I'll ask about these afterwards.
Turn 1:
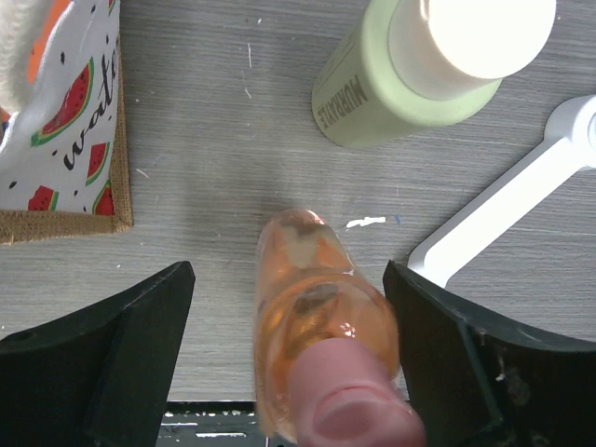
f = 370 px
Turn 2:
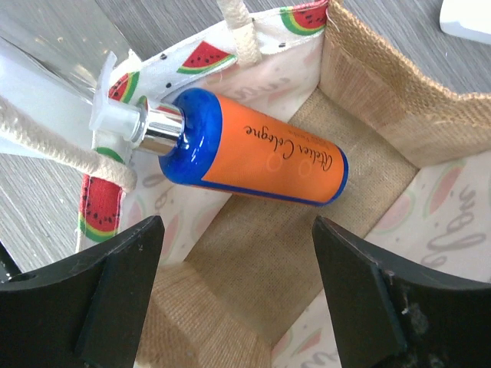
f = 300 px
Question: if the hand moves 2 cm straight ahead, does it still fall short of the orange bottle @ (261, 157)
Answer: yep

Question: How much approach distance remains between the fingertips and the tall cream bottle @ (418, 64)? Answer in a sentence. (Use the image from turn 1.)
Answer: Ignoring sideways offset, the tall cream bottle @ (418, 64) is ahead of the fingertips along the gripper's axis by 5.2 cm.

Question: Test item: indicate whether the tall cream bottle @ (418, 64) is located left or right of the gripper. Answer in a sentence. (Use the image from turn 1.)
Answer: Aligning the TCP with the tall cream bottle @ (418, 64) requires a shift to the right.

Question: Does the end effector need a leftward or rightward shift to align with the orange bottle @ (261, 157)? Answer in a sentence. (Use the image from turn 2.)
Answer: Compared with the jaws, the orange bottle @ (261, 157) is off to the right.

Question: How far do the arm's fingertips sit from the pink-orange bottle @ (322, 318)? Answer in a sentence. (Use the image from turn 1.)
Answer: Distance from the claw tips to the pink-orange bottle @ (322, 318) is estimated at 5.5 cm.

